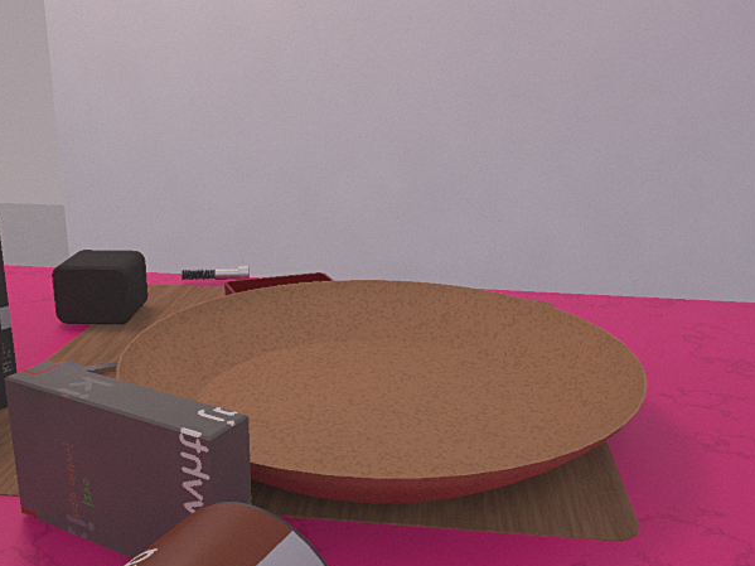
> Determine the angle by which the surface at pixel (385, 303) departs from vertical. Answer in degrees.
Approx. 47 degrees.
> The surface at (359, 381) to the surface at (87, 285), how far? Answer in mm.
Approx. 183 mm.
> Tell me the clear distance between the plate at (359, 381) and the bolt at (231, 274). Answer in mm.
Approx. 111 mm.
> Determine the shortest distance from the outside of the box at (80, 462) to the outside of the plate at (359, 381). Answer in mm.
Approx. 9 mm.
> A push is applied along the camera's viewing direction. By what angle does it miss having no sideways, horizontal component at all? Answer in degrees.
Approx. 74 degrees.
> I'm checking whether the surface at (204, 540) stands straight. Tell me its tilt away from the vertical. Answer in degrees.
Approx. 86 degrees.
